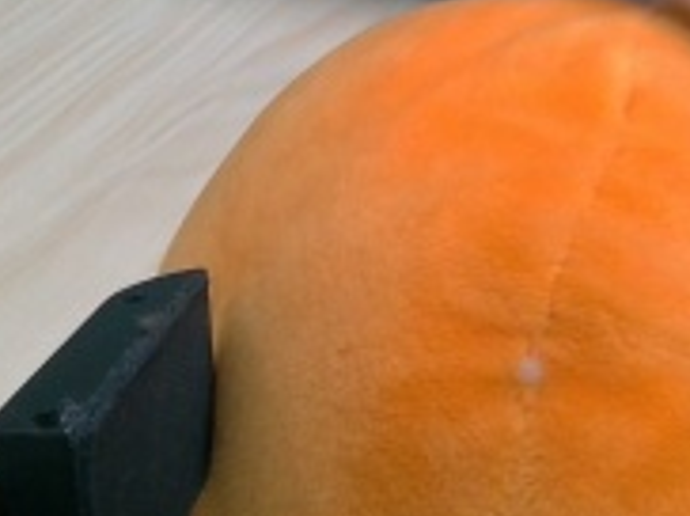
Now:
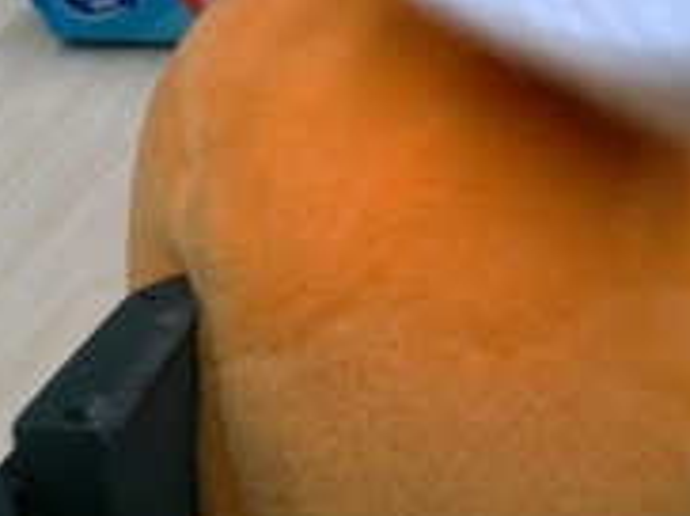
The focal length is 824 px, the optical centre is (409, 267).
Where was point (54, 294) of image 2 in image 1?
[90, 174]
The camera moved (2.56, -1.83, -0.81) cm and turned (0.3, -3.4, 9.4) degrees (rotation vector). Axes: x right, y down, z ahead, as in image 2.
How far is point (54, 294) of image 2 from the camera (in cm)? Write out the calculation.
Same point in image 1: (90, 174)
Lens distortion: small
Corrected for the turn = (90, 174) rotated by (-0.3, 3.4, -9.4) degrees = (135, 229)
Parallax in x = 135 - 54 = 81 px
Pixels from centre = 135 - 409 = -274 px
Depth = (focal length · move right - pixels from centre · move ahead) / parallax = (824 · 2.56 - (-274) · (-0.81)) / 81 = (2109.44 - 221.94) / 81 = 1887.5 / 81 = 23.3 cm
